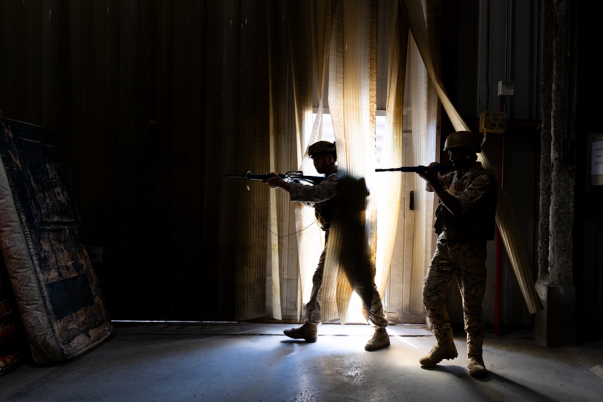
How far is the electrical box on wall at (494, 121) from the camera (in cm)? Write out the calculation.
Edge pixels: (479, 122), (506, 122)
Physical span ~ 24.3 cm
Span in pixels = 506 - 479 = 27 px
Focal length ~ 400 px
Depth = focal length * physical span / span in pixels = 400 * 24.3 / 27 = 360.0 cm
